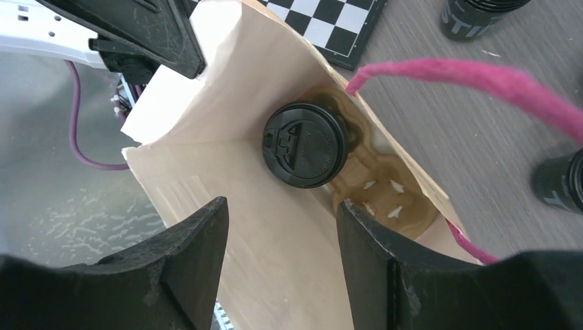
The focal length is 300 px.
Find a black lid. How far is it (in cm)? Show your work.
Position in the image: (304, 146)
Opposite edges: (266, 125), (343, 165)
Span in pixels = √((343 − 266)² + (165 − 125)²) = 87 px
True span ≈ 8.5 cm
Depth = focal length × true span ÷ span in pixels = 300 × 8.5 ÷ 87 = 29.3 cm
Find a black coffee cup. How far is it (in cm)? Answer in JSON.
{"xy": [557, 175], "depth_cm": 32.1}
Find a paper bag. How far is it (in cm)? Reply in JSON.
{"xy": [197, 119], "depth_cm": 20.2}
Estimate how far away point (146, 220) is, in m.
0.461
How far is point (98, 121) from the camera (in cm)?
49.1
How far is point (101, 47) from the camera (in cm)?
32.5
